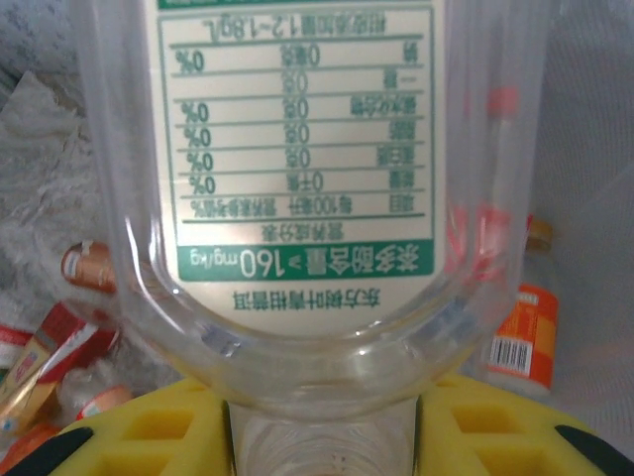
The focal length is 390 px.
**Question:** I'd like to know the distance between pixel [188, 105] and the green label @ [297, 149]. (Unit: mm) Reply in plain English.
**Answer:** The distance is about 17 millimeters.

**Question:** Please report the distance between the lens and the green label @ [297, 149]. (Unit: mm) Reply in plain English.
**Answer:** Roughly 58 millimeters from the viewpoint.

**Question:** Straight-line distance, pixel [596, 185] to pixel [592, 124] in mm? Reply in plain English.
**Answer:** ~49 millimeters

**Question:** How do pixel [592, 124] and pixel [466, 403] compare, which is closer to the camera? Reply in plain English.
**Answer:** That's pixel [466, 403].

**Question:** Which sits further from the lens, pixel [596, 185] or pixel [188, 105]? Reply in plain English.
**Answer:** Pixel [596, 185] is deeper.

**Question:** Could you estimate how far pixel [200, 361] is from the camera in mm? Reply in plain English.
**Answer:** It's about 64 millimeters away.

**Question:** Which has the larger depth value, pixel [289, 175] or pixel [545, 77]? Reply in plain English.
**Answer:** Pixel [545, 77] is the farther one.

